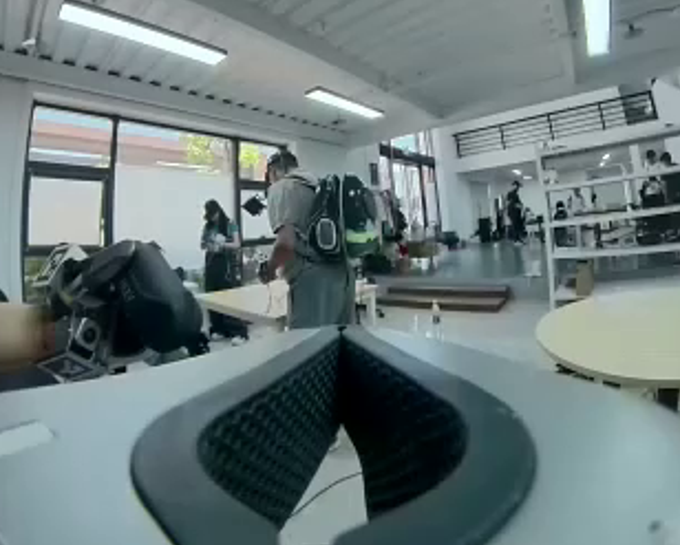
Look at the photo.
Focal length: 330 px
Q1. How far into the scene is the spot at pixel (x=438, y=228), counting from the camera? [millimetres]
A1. About 7240mm.

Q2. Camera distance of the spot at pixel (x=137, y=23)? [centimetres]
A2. About 152.7cm.

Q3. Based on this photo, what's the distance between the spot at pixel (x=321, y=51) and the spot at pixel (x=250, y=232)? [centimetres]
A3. About 297.3cm.

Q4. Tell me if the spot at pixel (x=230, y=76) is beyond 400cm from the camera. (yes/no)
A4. No.

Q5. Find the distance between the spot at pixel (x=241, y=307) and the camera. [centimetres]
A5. About 217.4cm.

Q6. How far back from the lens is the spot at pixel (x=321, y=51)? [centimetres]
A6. About 250.0cm.

